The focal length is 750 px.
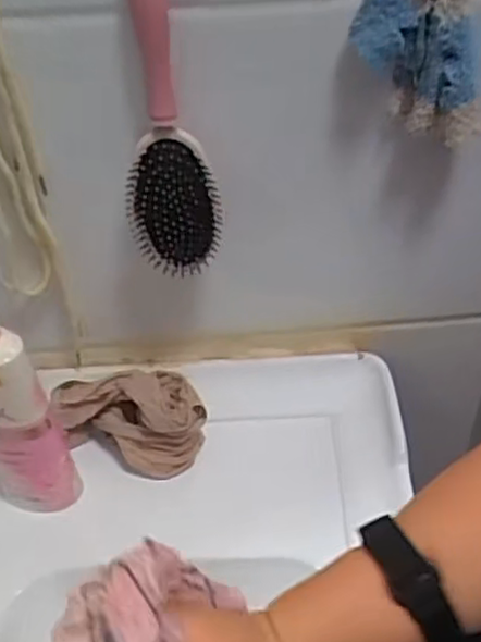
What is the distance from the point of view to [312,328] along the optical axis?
73.8cm

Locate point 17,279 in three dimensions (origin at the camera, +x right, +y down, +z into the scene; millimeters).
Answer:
(-186, -32, 653)

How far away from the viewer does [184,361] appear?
2.453 feet

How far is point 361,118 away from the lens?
0.613 metres

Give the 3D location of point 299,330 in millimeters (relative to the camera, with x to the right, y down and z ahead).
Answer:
(58, 12, 740)

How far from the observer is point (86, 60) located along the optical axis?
556mm

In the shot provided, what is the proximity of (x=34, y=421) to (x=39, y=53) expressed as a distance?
25.9 cm

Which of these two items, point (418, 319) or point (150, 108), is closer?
point (150, 108)

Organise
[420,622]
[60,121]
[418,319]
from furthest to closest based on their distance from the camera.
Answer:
1. [418,319]
2. [60,121]
3. [420,622]

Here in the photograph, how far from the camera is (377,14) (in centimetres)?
52.9

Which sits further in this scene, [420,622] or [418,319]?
[418,319]

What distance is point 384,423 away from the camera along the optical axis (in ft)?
2.272

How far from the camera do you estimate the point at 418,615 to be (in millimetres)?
370

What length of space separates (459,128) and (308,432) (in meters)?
0.295

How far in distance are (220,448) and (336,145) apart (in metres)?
0.286

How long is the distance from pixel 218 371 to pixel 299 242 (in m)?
0.144

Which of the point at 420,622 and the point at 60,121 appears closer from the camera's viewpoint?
the point at 420,622

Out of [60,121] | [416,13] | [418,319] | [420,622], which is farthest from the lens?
[418,319]

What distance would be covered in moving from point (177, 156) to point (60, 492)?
0.294 m

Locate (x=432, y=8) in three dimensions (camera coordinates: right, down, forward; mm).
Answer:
(126, -200, 519)

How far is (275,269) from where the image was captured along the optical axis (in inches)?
28.80

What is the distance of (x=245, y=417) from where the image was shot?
71.2 cm

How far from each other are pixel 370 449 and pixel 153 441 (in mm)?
200
